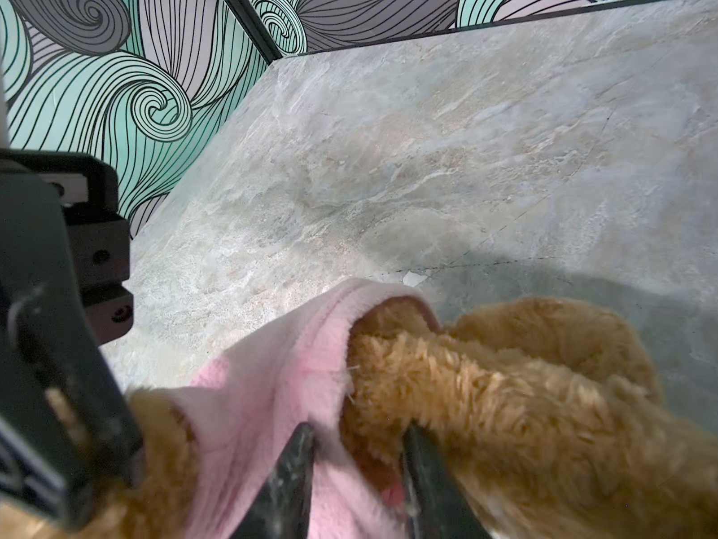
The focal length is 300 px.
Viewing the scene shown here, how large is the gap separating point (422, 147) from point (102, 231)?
0.941ft

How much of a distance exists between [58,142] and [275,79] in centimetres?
38.5

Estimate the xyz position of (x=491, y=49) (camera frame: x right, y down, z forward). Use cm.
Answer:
(15.0, -23.4, 34.2)

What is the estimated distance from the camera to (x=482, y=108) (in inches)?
12.09

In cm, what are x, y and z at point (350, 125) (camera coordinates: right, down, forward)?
(-1.1, -18.0, 40.4)

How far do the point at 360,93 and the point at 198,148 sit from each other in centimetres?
41.4

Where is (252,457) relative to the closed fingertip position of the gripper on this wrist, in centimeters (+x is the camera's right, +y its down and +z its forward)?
(-3.4, 1.0, 0.7)

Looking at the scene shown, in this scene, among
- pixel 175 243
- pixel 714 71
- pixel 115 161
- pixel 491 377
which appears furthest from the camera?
pixel 115 161

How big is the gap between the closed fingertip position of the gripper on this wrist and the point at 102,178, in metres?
0.128

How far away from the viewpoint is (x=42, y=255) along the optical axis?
0.238 ft

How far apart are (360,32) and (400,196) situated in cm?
37.8

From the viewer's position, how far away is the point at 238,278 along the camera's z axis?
0.367 m

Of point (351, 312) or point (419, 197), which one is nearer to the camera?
point (351, 312)

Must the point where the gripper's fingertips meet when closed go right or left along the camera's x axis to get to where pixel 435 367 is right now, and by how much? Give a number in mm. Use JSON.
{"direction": "right", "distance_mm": 25}

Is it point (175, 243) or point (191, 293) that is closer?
point (191, 293)

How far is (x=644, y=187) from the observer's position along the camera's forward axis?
206 mm

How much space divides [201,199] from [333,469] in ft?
1.735

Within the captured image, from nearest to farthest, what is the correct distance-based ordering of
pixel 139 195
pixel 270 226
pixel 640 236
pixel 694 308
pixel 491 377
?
pixel 491 377 → pixel 694 308 → pixel 640 236 → pixel 270 226 → pixel 139 195

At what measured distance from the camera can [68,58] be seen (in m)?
0.478

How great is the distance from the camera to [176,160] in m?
0.627

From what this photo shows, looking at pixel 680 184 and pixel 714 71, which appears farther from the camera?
pixel 714 71

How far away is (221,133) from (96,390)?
0.655 meters

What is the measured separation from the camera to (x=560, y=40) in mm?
300

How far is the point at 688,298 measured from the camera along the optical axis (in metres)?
0.171

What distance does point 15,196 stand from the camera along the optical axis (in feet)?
0.255

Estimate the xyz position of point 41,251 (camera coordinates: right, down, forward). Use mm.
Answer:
(-77, -4, 73)

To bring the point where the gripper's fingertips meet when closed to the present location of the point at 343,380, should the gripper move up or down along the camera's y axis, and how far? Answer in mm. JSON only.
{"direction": "up", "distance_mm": 17}
